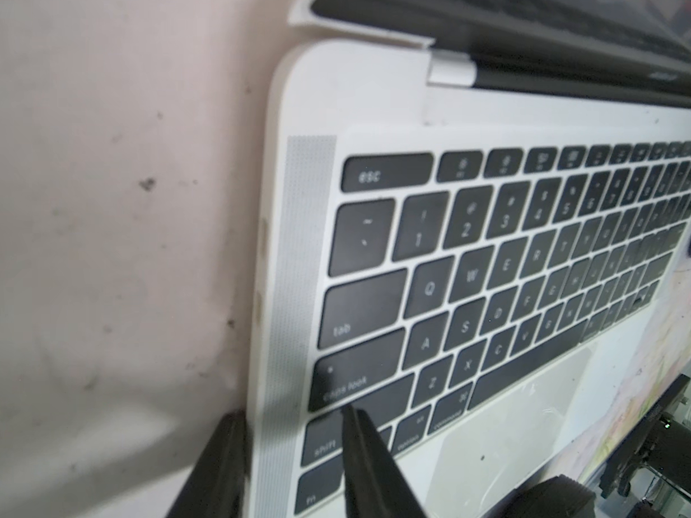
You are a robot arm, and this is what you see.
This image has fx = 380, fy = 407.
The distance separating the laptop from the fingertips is 8.5cm.
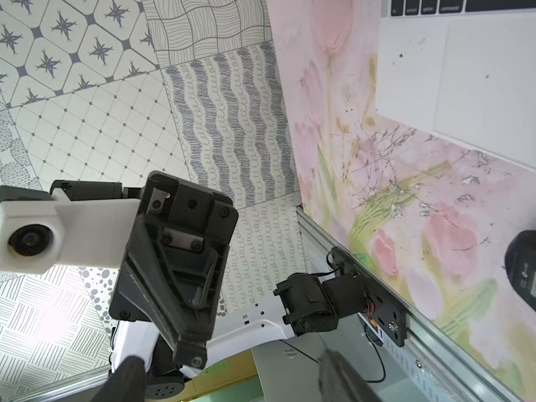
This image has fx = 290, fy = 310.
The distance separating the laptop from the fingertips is 25.5cm.
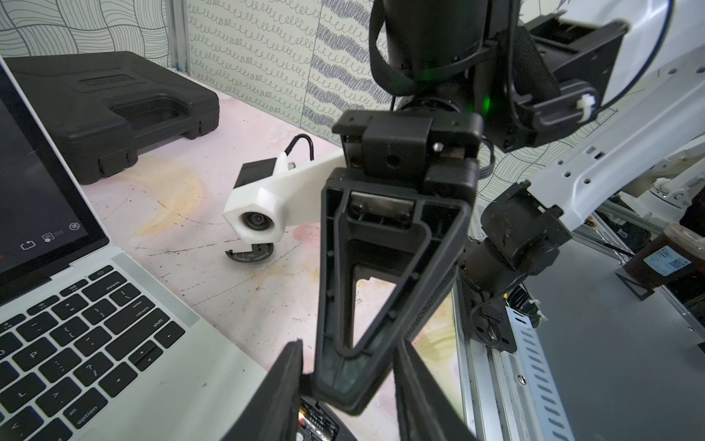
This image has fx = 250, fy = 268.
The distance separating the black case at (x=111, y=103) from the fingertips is 41.6cm.
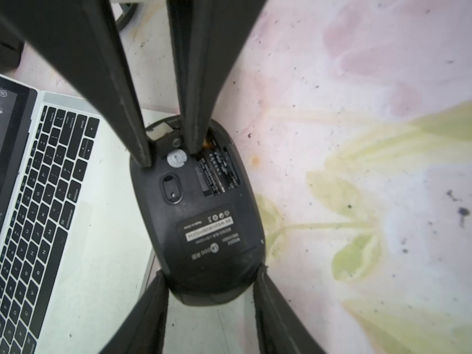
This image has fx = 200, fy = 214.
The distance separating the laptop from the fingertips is 18.9cm.
